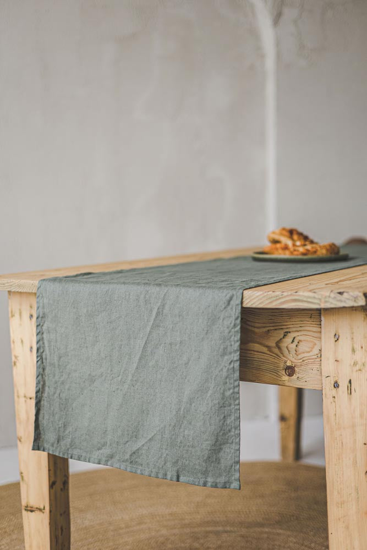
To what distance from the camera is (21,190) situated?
2.84 metres

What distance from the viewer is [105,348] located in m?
1.30

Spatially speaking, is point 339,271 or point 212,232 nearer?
point 339,271

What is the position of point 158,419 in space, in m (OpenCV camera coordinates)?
(-0.05, 0.30, 1.24)

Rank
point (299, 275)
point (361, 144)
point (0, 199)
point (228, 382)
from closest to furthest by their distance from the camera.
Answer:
point (228, 382) < point (299, 275) < point (0, 199) < point (361, 144)

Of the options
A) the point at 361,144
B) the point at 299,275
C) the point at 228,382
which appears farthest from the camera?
the point at 361,144

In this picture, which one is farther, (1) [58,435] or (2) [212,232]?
(2) [212,232]

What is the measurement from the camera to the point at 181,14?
3105 millimetres

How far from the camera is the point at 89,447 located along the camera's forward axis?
1347 mm

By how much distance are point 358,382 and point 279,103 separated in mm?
2350

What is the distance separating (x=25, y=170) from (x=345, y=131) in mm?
1762

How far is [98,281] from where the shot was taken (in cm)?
134

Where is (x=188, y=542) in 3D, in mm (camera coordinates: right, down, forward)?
(16, 868, 1932)

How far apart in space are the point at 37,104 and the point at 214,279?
190cm

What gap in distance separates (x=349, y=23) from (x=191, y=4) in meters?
0.88

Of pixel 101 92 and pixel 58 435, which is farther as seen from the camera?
pixel 101 92

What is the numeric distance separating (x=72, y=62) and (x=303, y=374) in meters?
2.23

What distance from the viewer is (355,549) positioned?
1178 millimetres

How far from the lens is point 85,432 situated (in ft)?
4.42

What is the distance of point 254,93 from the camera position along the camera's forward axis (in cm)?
326

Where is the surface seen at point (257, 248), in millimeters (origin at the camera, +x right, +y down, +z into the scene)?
(324, -114, 2594)

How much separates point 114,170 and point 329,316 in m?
2.07

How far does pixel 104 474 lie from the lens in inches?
102
